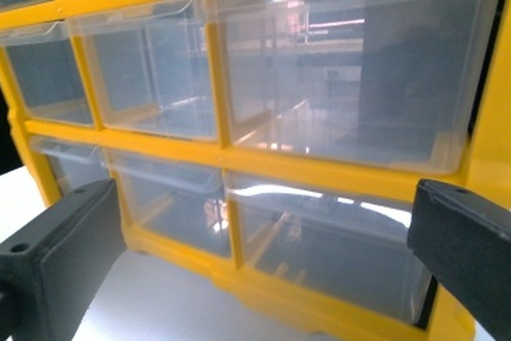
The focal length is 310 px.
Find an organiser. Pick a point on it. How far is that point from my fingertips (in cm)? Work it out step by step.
Where the fingertips would meet: at (260, 188), depth ≈ 11.2 cm
Organiser: at (29, 57), depth ≈ 26.6 cm
Ahead = object depth - fingertip depth = 26.6 - 11.2 = 15.4 cm
Right of the fingertips ≈ -18.9 cm
Down from the fingertips ≈ -10.4 cm
Straight-line distance = sqrt(ahead^2 + right^2 + down^2) = sqrt(15.4^2 + (-18.9)^2 + (-10.4)^2) = 26.5 cm
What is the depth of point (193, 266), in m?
0.244
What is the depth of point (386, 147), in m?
0.137
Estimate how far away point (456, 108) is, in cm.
11.8
